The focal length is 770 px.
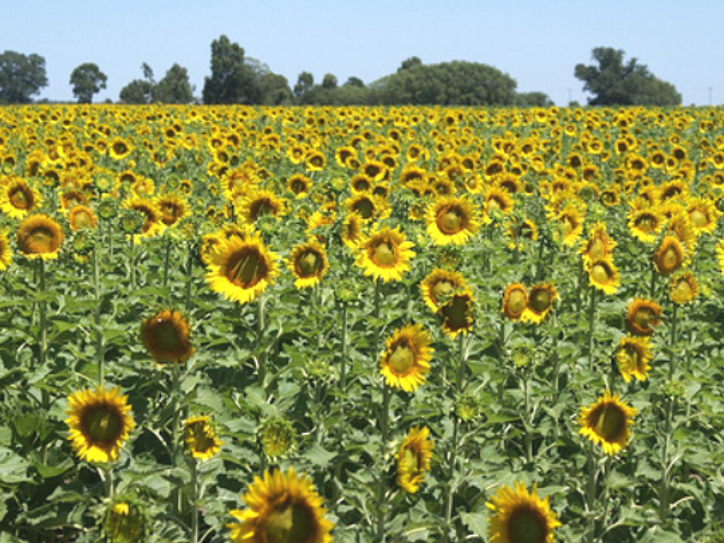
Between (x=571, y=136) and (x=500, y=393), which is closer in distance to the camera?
(x=500, y=393)

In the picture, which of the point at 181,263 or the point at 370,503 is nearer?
the point at 370,503

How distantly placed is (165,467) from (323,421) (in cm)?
96

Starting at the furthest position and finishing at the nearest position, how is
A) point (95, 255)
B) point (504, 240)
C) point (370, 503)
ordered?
1. point (504, 240)
2. point (95, 255)
3. point (370, 503)

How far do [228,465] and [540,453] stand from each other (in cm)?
206

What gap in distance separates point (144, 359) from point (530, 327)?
127 inches

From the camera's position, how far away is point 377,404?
5171 millimetres

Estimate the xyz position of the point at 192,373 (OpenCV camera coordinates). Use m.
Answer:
(-1.16, 0.70, 5.28)

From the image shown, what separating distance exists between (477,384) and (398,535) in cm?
214

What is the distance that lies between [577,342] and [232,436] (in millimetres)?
3410

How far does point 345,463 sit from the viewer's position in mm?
5001

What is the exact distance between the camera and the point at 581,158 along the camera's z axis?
14.7 meters

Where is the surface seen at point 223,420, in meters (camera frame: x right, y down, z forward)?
(-0.87, 0.93, 4.84)

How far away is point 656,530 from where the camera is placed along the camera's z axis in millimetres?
4481

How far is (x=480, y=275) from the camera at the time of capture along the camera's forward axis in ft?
26.2

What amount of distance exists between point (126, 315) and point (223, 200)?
5136 millimetres

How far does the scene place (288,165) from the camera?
52.1 ft

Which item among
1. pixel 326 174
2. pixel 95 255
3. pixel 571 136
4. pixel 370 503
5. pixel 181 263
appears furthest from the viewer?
pixel 571 136

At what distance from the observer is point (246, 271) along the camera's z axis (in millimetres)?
4686

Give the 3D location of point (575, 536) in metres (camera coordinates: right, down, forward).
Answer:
(1.19, 1.48, 4.29)

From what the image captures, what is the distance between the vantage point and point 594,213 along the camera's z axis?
24.2ft

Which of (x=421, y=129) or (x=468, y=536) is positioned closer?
(x=468, y=536)

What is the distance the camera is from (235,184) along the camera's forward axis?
9154 mm
